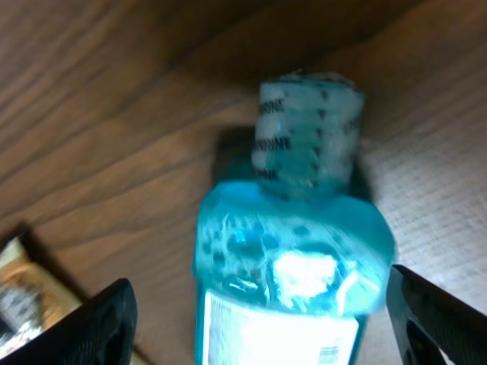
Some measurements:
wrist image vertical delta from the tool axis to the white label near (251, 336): 2.9 cm down
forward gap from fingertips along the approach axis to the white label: 1.3 cm
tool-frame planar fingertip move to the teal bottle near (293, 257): 1.3 cm right; 0.6 cm up
